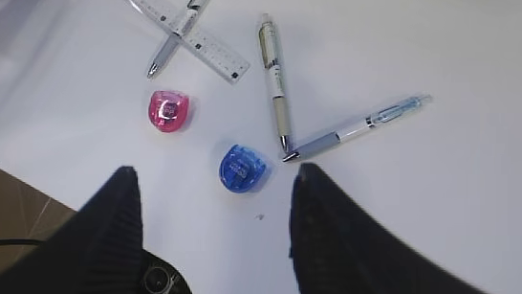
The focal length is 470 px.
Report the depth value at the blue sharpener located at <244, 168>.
0.430 metres
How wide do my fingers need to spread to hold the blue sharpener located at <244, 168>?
0.041 metres
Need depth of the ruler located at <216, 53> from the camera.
0.492 metres
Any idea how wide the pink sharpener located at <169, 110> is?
0.041 metres
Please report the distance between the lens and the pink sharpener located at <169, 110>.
0.460 metres
